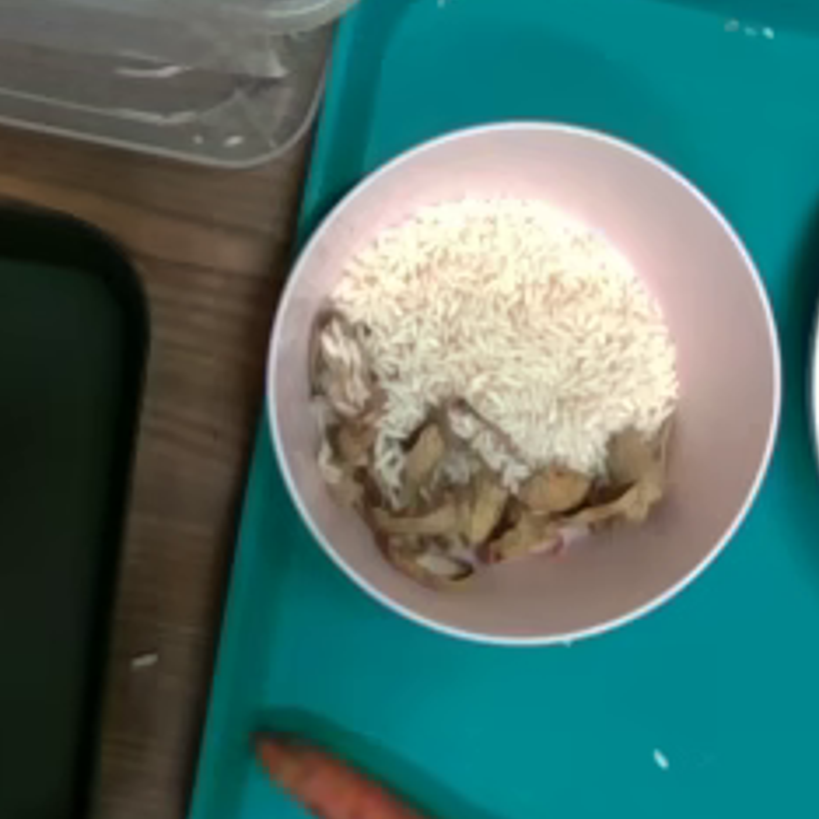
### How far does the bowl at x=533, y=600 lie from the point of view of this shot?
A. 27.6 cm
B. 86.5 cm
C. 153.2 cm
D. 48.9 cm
A

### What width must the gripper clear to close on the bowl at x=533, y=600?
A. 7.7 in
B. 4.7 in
B

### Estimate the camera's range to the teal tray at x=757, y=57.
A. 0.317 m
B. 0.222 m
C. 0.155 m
A

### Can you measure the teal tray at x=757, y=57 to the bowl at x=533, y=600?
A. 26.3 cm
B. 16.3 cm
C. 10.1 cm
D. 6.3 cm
B

